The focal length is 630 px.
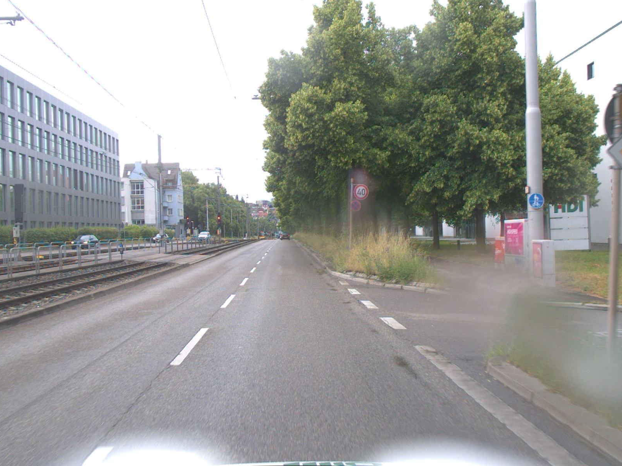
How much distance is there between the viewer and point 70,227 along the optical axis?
70580mm

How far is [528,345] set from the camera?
7.05 m

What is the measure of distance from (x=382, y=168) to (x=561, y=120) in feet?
30.3

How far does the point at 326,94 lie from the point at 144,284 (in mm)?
12656

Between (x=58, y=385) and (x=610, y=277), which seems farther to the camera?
(x=610, y=277)

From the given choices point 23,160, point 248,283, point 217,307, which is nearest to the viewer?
point 217,307

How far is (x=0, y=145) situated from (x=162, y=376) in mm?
64338

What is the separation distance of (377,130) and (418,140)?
2113mm

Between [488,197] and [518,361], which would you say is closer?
[518,361]

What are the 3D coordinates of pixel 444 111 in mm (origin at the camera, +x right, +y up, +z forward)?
(6128, 5323, 28810)

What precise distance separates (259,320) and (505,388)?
5718 mm

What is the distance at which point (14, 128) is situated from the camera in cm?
6688

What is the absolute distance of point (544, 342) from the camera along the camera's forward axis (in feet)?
21.5

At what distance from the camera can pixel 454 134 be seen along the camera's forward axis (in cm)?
2900

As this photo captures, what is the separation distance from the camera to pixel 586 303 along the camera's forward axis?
14.2 m

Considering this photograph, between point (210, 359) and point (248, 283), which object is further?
point (248, 283)

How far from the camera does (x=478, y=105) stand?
28850 mm

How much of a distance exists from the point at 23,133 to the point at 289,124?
5268cm

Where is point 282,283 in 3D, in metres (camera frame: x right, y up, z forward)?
(-0.91, -1.50, 19.62)

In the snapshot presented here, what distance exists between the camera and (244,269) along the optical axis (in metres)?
26.5

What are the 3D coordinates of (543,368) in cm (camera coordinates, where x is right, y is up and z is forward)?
(234, -130, 636)

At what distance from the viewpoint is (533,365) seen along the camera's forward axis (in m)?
6.66

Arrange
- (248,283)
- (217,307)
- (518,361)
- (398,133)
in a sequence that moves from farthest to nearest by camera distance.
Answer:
(398,133)
(248,283)
(217,307)
(518,361)
